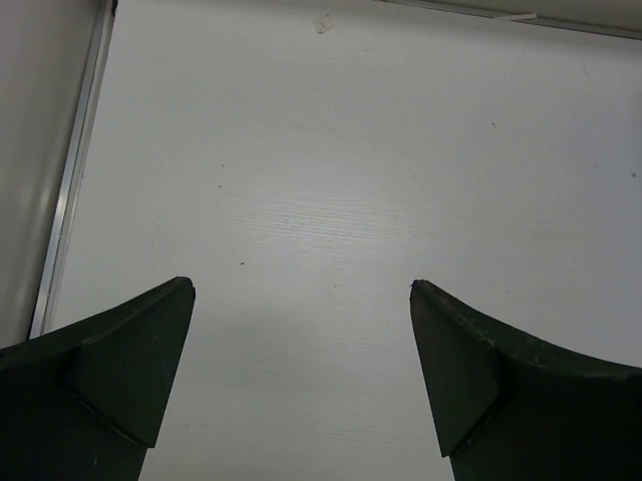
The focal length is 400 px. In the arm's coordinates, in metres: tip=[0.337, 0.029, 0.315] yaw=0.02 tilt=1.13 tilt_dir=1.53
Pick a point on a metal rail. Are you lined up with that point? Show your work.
Metal rail: at (70, 190)
Where the gripper would land if it went straight down: (276, 324)
Gap right in the image ≈ -0.243 m
Gap up in the image ≈ 0.150 m
Image right, in the arm's axes = (cos(yaw), sin(yaw)) = (cos(0.02), sin(0.02)) = (1.000, 0.020)
Image up, in the arm's axes = (-sin(yaw), cos(yaw)) = (-0.020, 1.000)
Move = gap right × image right + gap up × image up = -0.243 × (1.000, 0.020) + 0.150 × (-0.020, 1.000) = (-0.246, 0.145) m
Target = tip + move = (0.337, 0.029) + (-0.246, 0.145) = (0.091, 0.174) m
Length of the move = √((-0.246)² + 0.145²) = 0.286 m
Lined up (within 0.02 m)? 0.286 ≥ 0.02, so no
